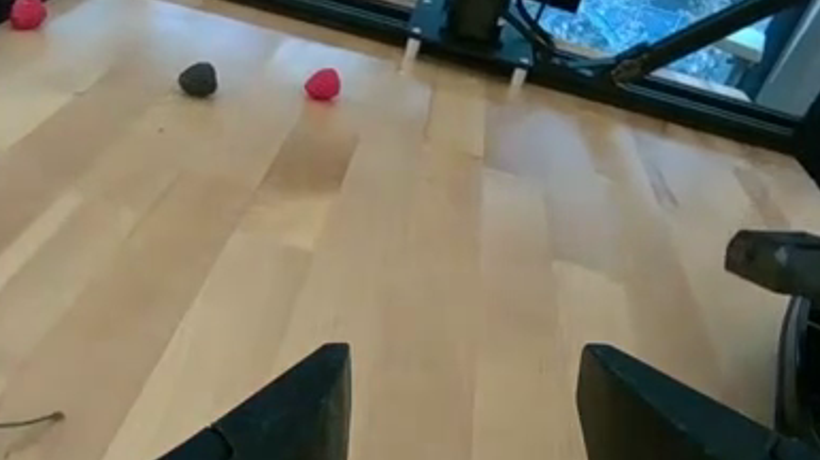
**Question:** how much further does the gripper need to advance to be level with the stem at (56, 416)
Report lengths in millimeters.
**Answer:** ~129 millimeters

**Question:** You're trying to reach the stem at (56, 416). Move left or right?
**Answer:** left

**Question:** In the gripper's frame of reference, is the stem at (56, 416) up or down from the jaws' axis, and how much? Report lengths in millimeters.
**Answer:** down by 93 millimeters

